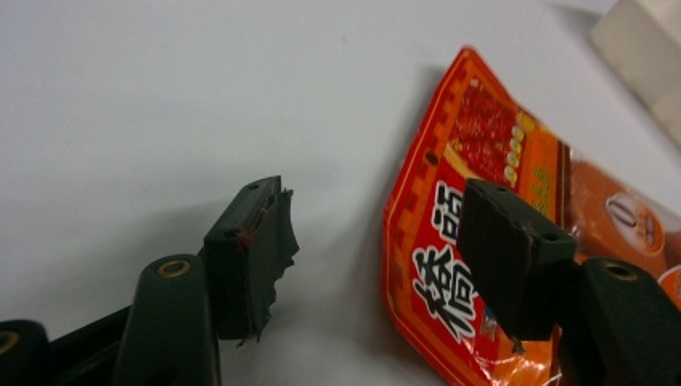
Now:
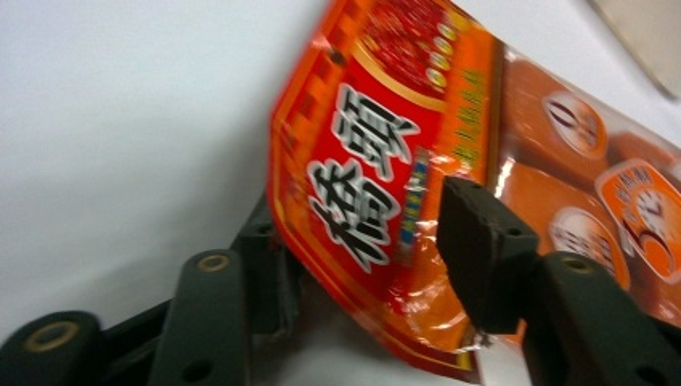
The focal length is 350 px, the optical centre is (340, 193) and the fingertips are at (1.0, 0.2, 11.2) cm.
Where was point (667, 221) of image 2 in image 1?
out of view
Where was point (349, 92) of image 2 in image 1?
[441, 187]
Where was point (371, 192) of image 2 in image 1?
[461, 272]
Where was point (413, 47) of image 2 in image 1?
[490, 147]
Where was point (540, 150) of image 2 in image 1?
[601, 244]
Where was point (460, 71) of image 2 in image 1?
[529, 169]
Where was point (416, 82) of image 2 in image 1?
[493, 178]
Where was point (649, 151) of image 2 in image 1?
out of view
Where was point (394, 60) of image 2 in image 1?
[475, 159]
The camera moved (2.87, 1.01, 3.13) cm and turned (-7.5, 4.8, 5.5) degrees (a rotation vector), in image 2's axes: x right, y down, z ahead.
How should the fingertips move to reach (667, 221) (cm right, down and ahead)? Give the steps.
Same point in image 1: out of view, so can't triangulate
Depth ~ 17.3 cm
Right of the camera = (x - centre x) * depth / focal length = (667 - 340) * 17.3 / 350 = 16.2 cm
Down from the camera = (y - centre y) * depth / focal length = (221 - 193) * 17.3 / 350 = 1.4 cm
From the fingertips = (right, down, depth) - fingertips = (16.2, 1.4, 17.3) - (1.0, 0.2, 11.2) = (15.2, 1.2, 6.1) cm
Between the fingers? no
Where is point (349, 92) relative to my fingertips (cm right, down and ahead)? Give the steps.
Same point in image 1: (441, 187)
Lens distortion: small
Corrected for the turn = (441, 187) rotated by (7.5, -4.8, -5.5) degrees = (408, 133)
Disparity in x = 408 - 349 = 59 px
Pixels from centre = 408 - 340 = 68 px
Depth = (focal length * move right - pixels from centre * move ahead) / disparity = (350 * 2.87 - 68 * 3.13) / 59 = (1004.5 - 212.84) / 59 = 791.66 / 59 = 13.4 cm
Right of the camera = (x - centre x) * depth / focal length = (349 - 340) * 13.4 / 350 = 0.3 cm
Down from the camera = (y - centre y) * depth / focal length = (92 - 193) * 13.4 / 350 = -3.9 cm
From the fingertips = (right, down, depth) - fingertips = (0.3, -3.9, 13.4) - (1.0, 0.2, 11.2) = (-0.7, -4.1, 2.2) cm
Between the fingers? no
